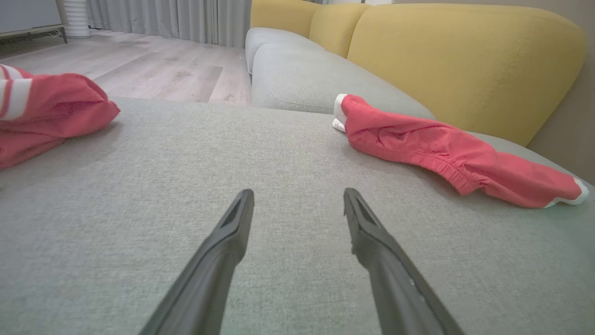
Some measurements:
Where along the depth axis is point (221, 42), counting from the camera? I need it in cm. 311.2
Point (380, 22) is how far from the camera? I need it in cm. 116.9
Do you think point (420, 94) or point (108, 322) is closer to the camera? point (108, 322)
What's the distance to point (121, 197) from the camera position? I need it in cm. 17.4
